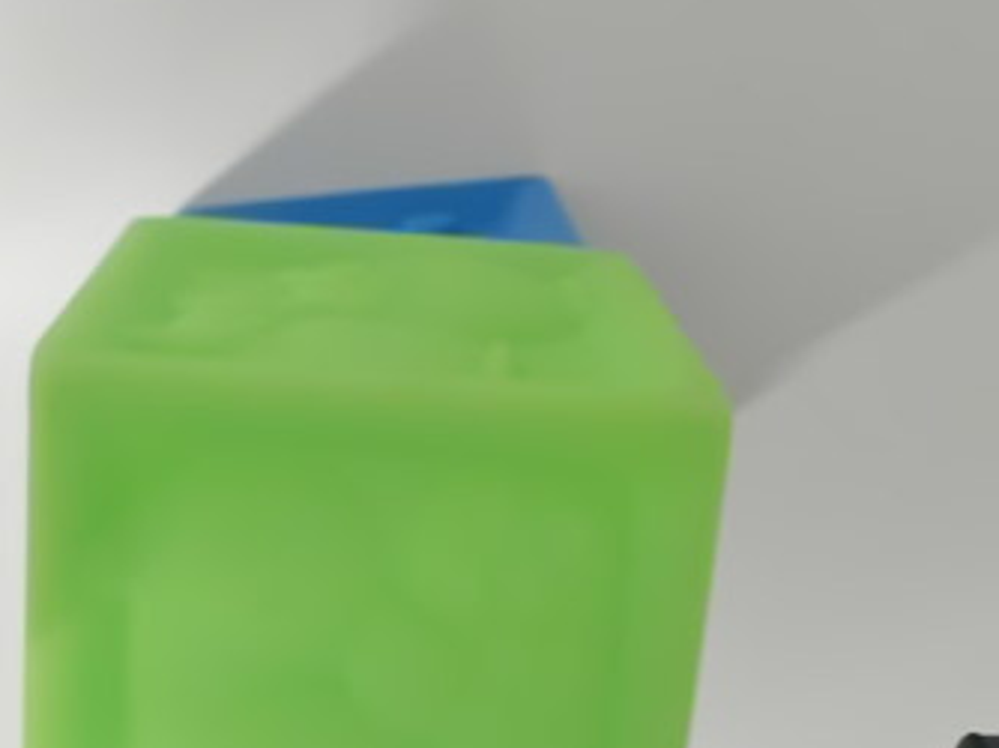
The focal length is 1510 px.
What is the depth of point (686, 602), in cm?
12.1
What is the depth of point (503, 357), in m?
0.126
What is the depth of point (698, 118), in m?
0.209
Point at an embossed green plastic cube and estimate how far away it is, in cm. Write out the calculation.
Position in the image: (375, 489)
Endpoints: (32, 584), (700, 627)
Size in pixels = √((700 − 32)² + (627 − 584)²) = 669 px
True size ≈ 5.3 cm
Distance = focal length × true size / size in pixels = 1510 × 5.3 / 669 = 12.0 cm
